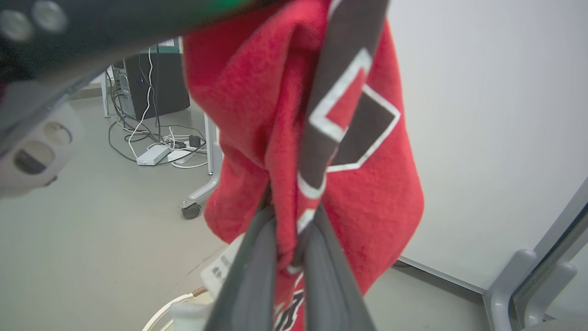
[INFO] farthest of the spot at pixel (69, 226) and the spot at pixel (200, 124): The spot at pixel (200, 124).
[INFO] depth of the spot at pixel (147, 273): 620 mm.
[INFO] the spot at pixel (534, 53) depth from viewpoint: 375 mm.
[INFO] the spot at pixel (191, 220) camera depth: 813 mm.
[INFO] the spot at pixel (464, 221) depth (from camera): 538 mm.
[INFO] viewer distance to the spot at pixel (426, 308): 599 mm.
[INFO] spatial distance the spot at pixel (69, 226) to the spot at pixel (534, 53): 1322 mm.
